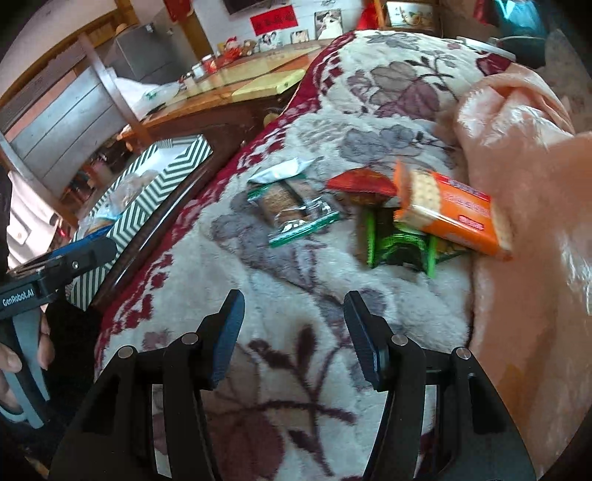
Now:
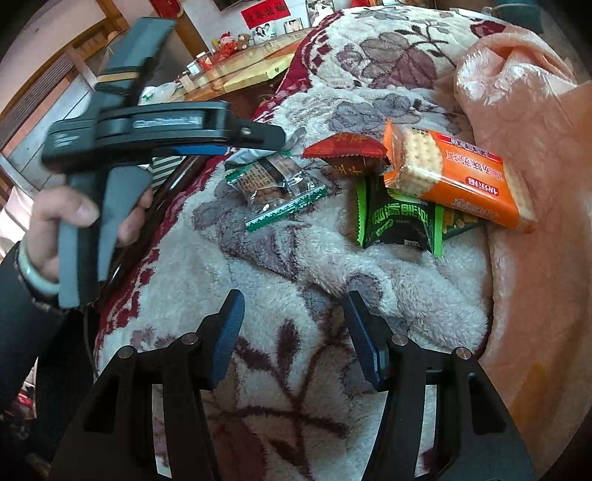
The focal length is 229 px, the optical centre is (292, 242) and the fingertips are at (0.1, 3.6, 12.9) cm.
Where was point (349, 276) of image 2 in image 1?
[360, 291]
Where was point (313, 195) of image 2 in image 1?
[328, 219]
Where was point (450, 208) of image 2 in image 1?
[443, 238]
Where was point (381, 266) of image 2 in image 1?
[385, 283]
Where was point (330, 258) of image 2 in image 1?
[345, 275]
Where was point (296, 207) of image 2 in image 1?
[314, 228]
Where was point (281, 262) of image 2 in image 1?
[301, 276]
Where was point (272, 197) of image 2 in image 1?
[293, 218]
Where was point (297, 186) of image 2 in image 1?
[316, 210]
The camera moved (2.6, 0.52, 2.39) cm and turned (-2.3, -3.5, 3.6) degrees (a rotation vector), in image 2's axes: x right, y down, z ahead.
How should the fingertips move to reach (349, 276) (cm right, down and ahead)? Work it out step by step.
Match in image 1: (360, 291)
Lens distortion: small
Corrected for the turn = (360, 291) rotated by (2.3, 3.5, -3.6) degrees = (378, 278)
Disparity in x = 378 - 349 = 29 px
Pixels from centre = 378 - 292 = 86 px
Depth = (focal length * move right - pixels from centre * move ahead) / disparity = (229 * 2.6 - 86 * 2.39) / 29 = (595.4 - 205.54) / 29 = 389.86 / 29 = 13.4 cm
Right of the camera = (x - centre x) * depth / focal length = (349 - 292) * 13.4 / 229 = 3.3 cm
Down from the camera = (y - centre y) * depth / focal length = (276 - 242) * 13.4 / 229 = 2.0 cm
Offset = (right, down, depth) - fingertips = (3.3, 2.0, 13.4) - (0.1, 3.6, 12.9) = (3.2, -1.6, 0.5) cm
Between the fingers? maybe
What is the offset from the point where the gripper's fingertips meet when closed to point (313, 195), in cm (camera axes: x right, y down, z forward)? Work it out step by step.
Match in image 1: (328, 219)
Lens distortion: small
Corrected for the turn = (328, 219) rotated by (2.3, 3.5, -3.6) degrees = (341, 207)
Disparity in x = 341 - 313 = 28 px
Pixels from centre = 341 - 292 = 49 px
Depth = (focal length * move right - pixels from centre * move ahead) / disparity = (229 * 2.6 - 49 * 2.39) / 28 = (595.4 - 117.11) / 28 = 478.29 / 28 = 17.1 cm
Right of the camera = (x - centre x) * depth / focal length = (313 - 292) * 17.1 / 229 = 1.6 cm
Down from the camera = (y - centre y) * depth / focal length = (195 - 242) * 17.1 / 229 = -3.5 cm
Offset = (right, down, depth) - fingertips = (1.6, -3.5, 17.1) - (0.1, 3.6, 12.9) = (1.5, -7.1, 4.2) cm
Between the fingers? no
